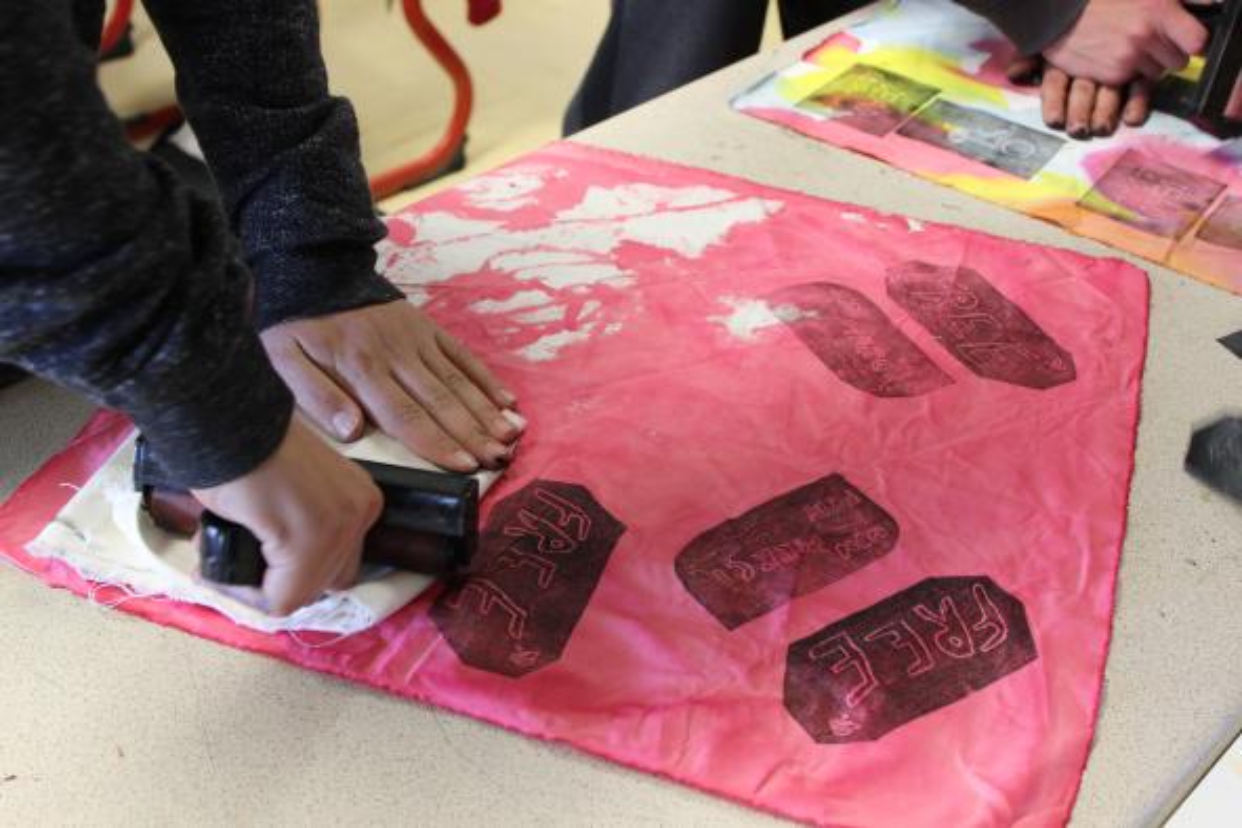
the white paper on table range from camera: 104.7 centimetres
